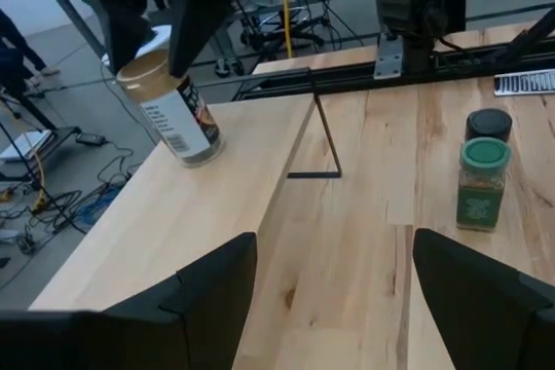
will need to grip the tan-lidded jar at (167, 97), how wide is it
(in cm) ~5.5 centimetres
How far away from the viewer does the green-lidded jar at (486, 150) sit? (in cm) ~32.5 centimetres
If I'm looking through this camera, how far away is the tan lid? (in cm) ~29.5 centimetres
